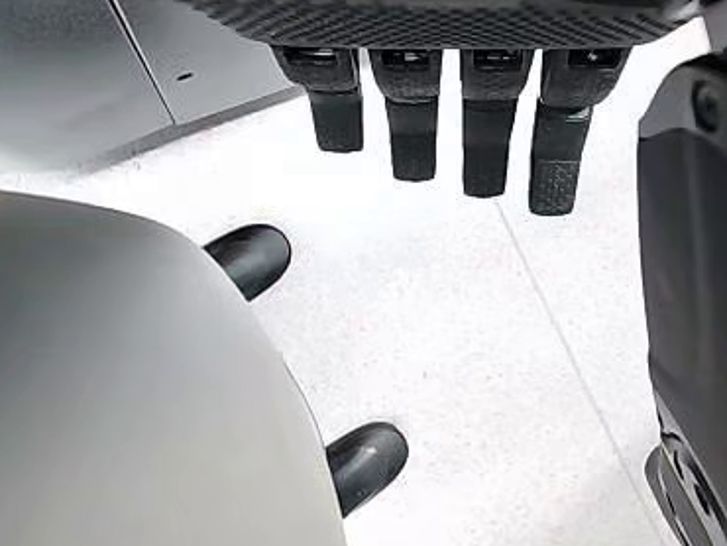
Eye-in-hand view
(1) what depth is the surface at x=20, y=268 at
[centimeters] Roughly is fine.
Solution: 15cm.
(2) The surface at x=246, y=521 and the surface at x=608, y=317: which one is nearer to the camera?
Solution: The surface at x=246, y=521.
(3) Determine whether the surface at x=97, y=232 is positioned at a distance of less than 6.7cm from the camera.
Solution: No.
(4) is the surface at x=270, y=34 nearer to camera compared to the surface at x=89, y=165
Solution: Yes.
(5) If you measured straight from the surface at x=89, y=165 to the surface at x=20, y=268 with a ruler, what would you get (centimeters)? Roughly is fine.
Solution: 48cm.
(6) From the camera, how far is the surface at x=313, y=226 (centimeters)? Roughly is fine.
Solution: 62cm.
(7) how far is it the surface at x=97, y=232 to the surface at x=313, y=226
[centimeters] Roughly is fine.
Solution: 45cm.
(8) Any idea how far the surface at x=608, y=317 is from the surface at x=270, y=34 (centimeters)? Roughly is fine.
Solution: 66cm.
